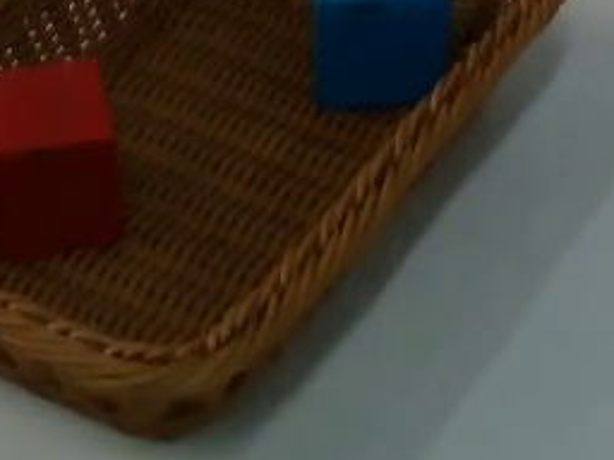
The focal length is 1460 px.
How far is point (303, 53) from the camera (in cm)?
62.5
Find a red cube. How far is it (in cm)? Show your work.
Position in the image: (44, 118)
Edges: (34, 66), (64, 253)
Size in the image = sqrt((64 - 34)^2 + (253 - 66)^2) = 189 px
Actual size ≈ 6.9 cm
Distance = focal length * actual size / size in the image = 1460 * 6.9 / 189 = 53.3 cm
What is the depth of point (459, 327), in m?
0.528
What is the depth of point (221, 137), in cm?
59.1
